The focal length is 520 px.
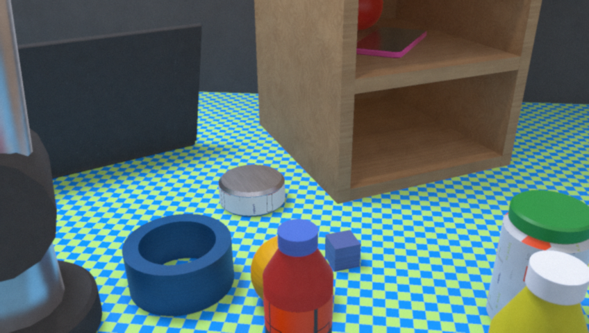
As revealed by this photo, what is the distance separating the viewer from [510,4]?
2.266 feet

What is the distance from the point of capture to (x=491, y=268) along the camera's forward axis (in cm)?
54.9

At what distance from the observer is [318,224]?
62.9 cm

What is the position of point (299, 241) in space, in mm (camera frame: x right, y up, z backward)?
(3, -53, -366)

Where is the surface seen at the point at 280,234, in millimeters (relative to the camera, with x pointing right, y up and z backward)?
(-10, -49, -375)

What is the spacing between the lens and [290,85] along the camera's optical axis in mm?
751

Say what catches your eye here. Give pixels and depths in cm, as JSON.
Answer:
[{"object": "bottle", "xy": [298, 282], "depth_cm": 37.4}, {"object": "can", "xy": [251, 190], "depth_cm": 63.5}, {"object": "block", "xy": [342, 250], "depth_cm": 53.8}, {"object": "phone", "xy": [390, 42], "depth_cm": 73.4}]

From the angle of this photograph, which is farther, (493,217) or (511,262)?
(493,217)

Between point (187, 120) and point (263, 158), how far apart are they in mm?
132

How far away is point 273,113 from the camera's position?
845mm

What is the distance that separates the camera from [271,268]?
0.387m

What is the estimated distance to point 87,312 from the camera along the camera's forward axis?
1.475 ft

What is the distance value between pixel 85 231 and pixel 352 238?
1.045 feet

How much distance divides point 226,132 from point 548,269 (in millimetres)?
674

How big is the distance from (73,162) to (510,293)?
23.40 inches

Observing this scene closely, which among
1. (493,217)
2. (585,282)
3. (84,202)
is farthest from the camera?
(84,202)

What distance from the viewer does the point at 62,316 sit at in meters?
0.440

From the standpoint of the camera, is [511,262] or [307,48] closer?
[511,262]
